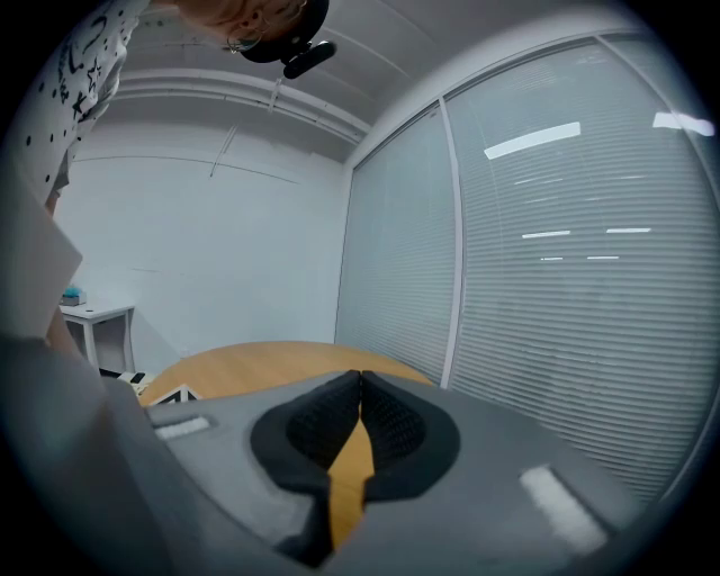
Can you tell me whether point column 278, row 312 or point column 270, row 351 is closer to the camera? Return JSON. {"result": "point column 270, row 351"}
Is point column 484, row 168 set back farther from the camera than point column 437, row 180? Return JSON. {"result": false}
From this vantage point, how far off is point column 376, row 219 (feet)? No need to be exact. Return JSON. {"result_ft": 4}
